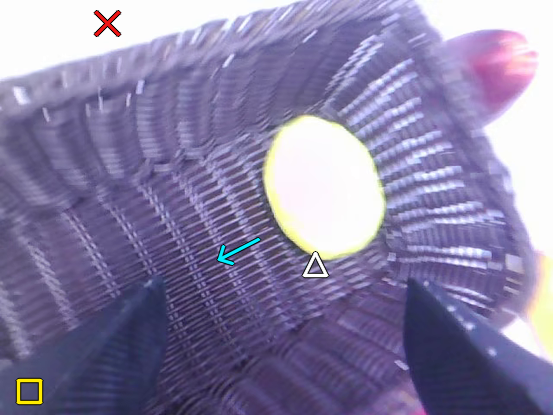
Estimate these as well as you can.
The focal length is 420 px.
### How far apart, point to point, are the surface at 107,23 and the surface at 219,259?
about 184 mm

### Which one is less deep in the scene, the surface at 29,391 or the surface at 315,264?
the surface at 29,391

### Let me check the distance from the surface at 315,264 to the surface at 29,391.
about 253 mm

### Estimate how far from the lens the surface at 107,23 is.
about 301 mm

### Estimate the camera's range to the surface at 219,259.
about 289 mm

